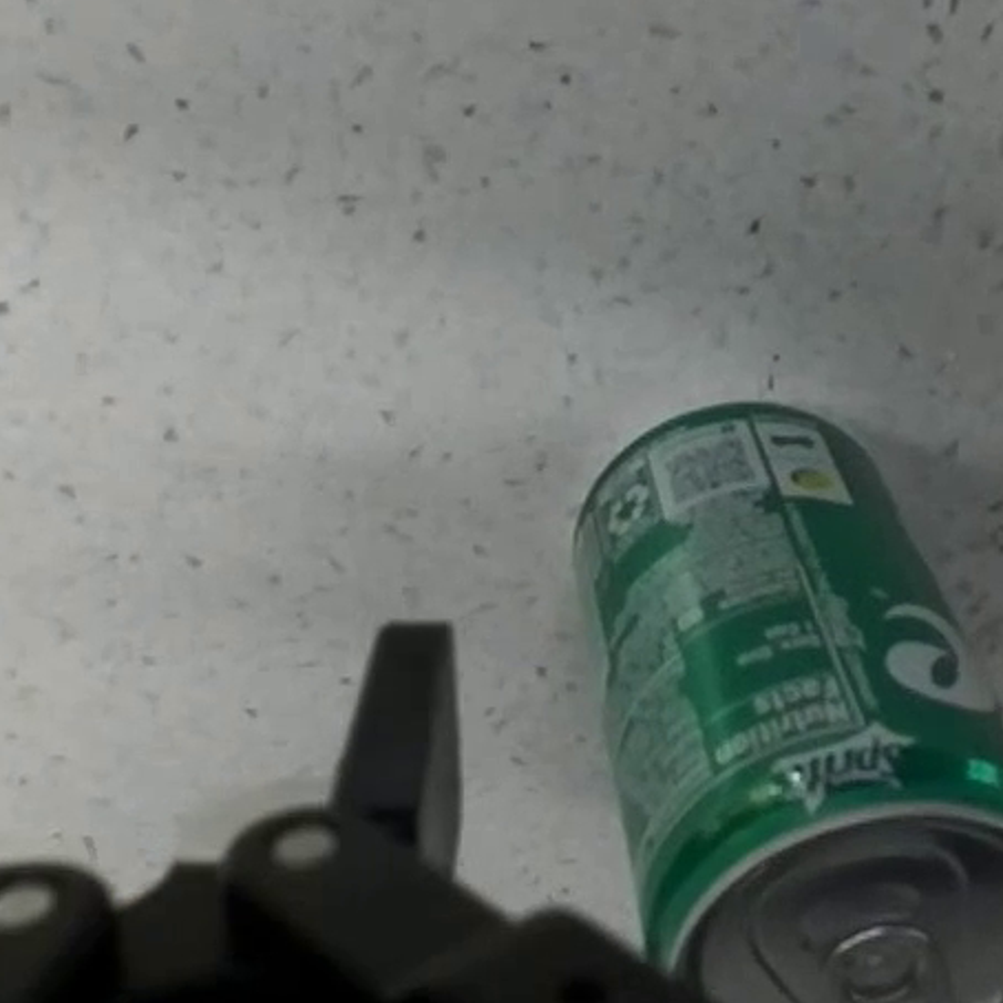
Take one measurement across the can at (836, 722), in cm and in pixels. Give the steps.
True size ≈ 5.3 cm
Edge pixels: (611, 765), (990, 693)
Size in the image = sqrt((990 - 611)^2 + (765 - 693)^2) = 386 px
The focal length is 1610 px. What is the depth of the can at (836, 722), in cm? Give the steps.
Depth = focal length * true size / size in the image = 1610 * 5.3 / 386 = 22.1 cm
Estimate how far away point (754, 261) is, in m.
0.264
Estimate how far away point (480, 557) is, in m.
0.288
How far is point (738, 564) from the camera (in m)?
0.234
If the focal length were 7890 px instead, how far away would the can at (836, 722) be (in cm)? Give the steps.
Depth = focal length * true size / size in the image = 7890 * 5.3 / 386 = 108.3 cm
